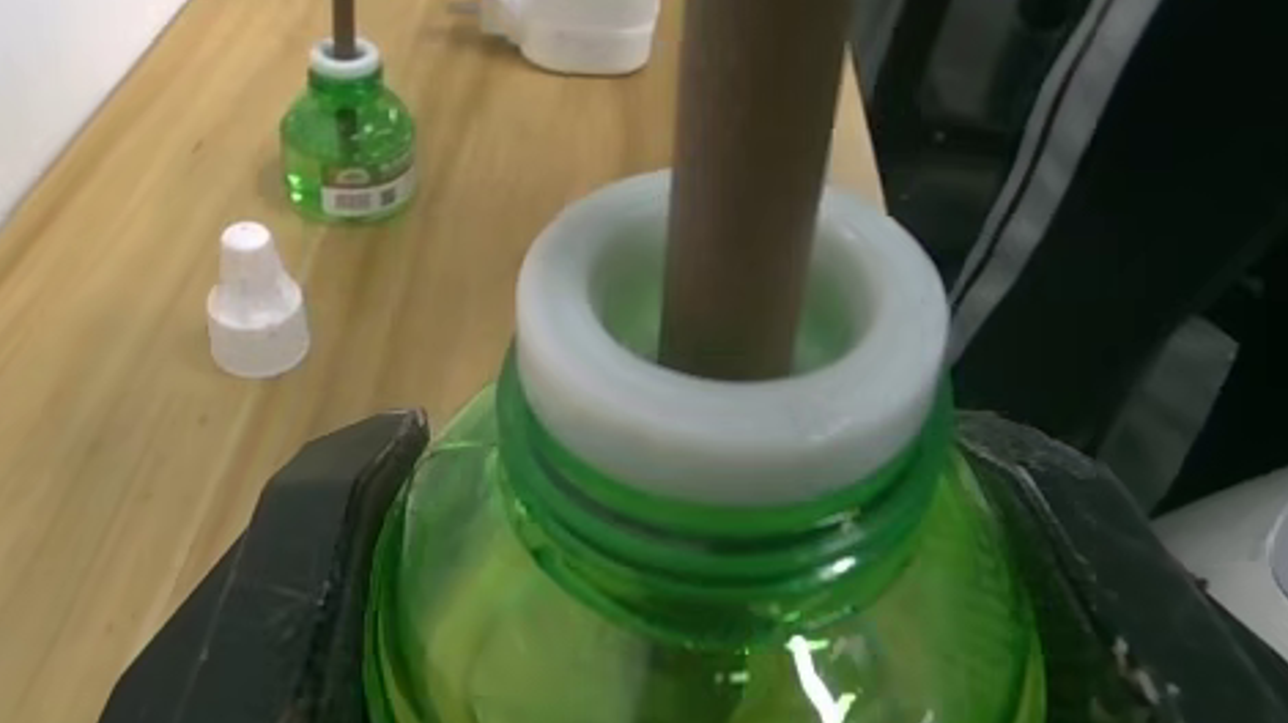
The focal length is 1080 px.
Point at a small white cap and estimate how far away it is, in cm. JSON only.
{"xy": [256, 313], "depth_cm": 26.5}
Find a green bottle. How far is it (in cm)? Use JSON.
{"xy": [346, 130], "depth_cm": 30.8}
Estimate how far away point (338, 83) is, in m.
0.302
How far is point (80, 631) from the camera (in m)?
0.221
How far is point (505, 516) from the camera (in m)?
0.065
